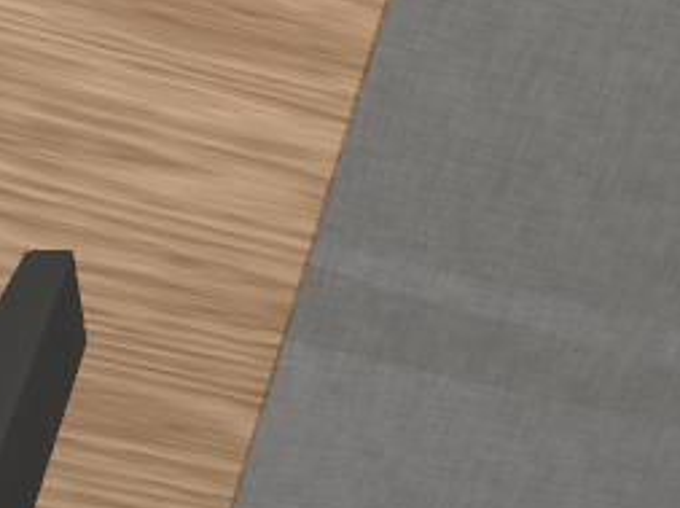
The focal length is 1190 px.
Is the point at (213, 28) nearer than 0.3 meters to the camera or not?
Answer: No.
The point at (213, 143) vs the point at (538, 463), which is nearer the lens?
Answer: point at (213, 143)
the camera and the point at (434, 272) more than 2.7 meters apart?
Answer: No.
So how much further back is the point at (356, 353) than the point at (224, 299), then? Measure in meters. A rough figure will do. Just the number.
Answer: 1.0
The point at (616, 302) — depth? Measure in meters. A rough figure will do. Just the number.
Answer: 1.4
